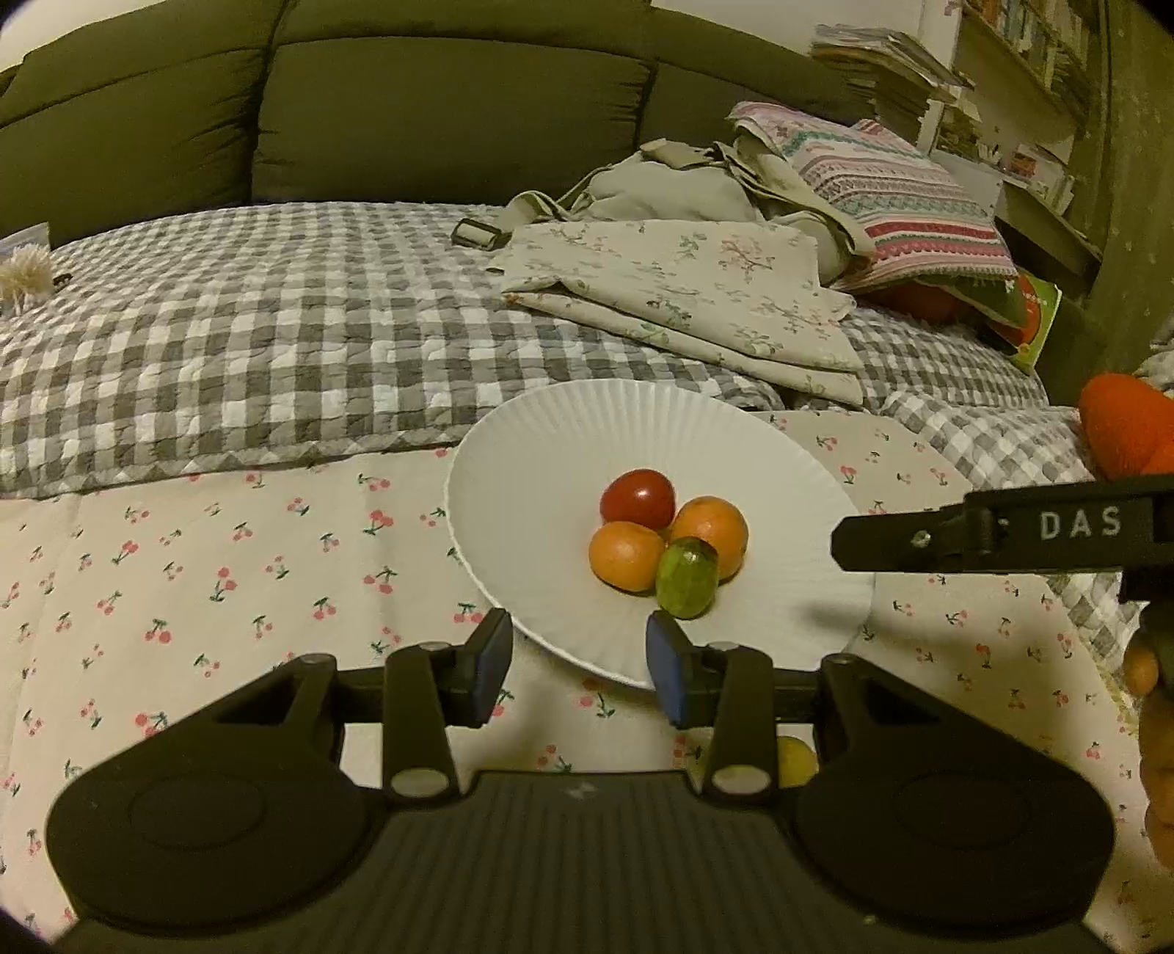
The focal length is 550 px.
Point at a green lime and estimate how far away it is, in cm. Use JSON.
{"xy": [687, 578], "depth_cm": 22.5}
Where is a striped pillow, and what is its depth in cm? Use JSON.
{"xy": [896, 191], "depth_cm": 50.1}
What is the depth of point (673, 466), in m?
0.32
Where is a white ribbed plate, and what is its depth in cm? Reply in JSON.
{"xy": [558, 441], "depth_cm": 30.4}
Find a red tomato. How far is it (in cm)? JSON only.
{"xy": [637, 497], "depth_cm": 26.5}
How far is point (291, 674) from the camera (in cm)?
8.5
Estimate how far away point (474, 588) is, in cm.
25.0
